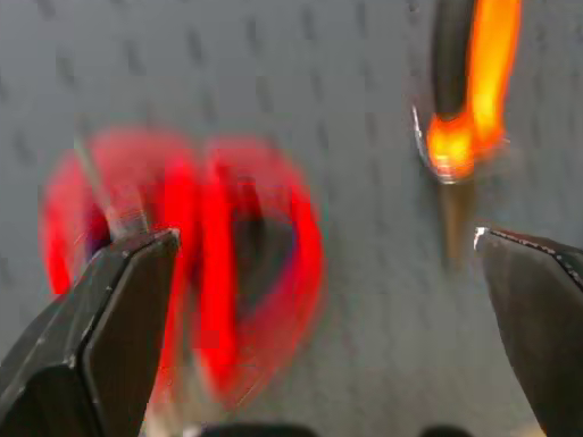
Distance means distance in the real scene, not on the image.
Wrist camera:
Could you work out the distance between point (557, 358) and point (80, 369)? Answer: 7.7 centimetres
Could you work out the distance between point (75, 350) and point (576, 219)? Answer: 28.7 centimetres
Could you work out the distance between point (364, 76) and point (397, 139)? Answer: 3.4 centimetres
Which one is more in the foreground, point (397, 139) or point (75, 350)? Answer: point (75, 350)
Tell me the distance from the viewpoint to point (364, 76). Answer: 18.9 centimetres
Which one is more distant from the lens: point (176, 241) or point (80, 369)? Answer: point (176, 241)
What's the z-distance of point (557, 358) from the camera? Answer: 7.8 centimetres
